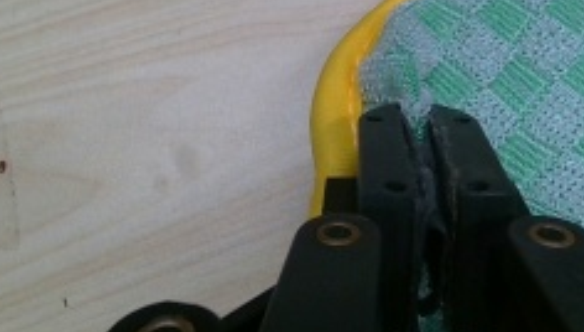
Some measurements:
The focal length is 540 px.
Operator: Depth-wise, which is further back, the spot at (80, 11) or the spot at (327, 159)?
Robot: spot at (80, 11)
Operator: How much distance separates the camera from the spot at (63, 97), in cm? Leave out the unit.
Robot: 16
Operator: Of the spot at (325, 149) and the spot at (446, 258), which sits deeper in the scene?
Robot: spot at (325, 149)
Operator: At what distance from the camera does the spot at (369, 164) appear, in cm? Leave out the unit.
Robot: 9
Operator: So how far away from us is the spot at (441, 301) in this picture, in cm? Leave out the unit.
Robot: 8
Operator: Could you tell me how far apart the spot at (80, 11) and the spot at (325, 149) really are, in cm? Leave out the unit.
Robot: 9
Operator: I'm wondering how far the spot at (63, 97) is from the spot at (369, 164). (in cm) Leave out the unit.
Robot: 11
